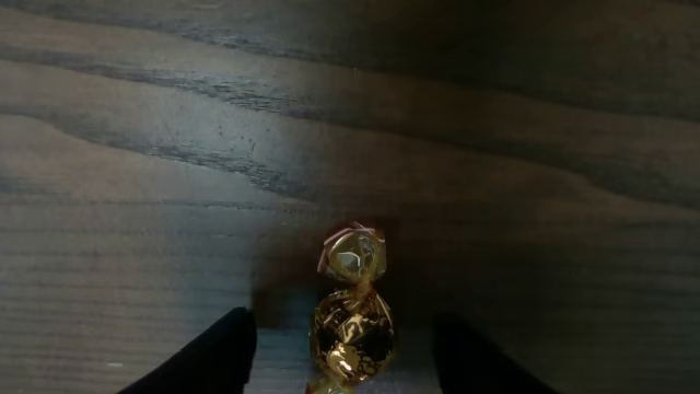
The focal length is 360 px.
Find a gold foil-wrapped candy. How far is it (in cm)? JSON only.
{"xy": [351, 335], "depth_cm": 8.7}
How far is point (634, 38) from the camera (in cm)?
8.5
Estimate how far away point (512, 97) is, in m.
0.089
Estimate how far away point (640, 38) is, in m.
0.085
